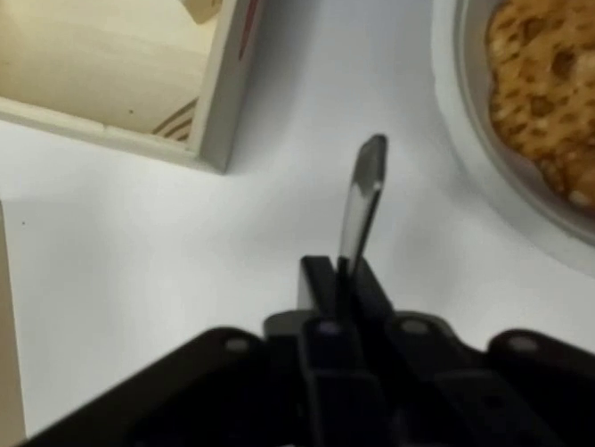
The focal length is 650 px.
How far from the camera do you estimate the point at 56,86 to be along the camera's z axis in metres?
0.261

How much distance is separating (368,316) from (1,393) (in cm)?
17.7

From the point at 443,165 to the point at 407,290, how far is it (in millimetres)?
49

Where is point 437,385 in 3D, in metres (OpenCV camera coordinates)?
(0.022, 0.026, 0.107)

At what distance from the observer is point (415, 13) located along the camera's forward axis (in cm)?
25.8

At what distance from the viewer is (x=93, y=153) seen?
0.863 ft

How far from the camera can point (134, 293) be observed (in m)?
0.263

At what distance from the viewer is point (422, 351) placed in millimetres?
124

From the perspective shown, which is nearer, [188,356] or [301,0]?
[188,356]

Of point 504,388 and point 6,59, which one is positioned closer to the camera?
point 504,388

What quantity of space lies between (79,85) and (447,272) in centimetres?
16.4

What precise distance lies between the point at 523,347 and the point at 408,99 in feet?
0.491

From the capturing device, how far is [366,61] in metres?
0.259

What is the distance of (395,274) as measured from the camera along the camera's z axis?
259mm

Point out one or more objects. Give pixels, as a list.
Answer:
- spoon (361,202)

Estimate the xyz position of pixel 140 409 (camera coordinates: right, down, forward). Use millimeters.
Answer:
(-24, 29, 99)

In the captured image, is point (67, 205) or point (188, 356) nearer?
point (188, 356)

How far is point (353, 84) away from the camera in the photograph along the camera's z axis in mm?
259
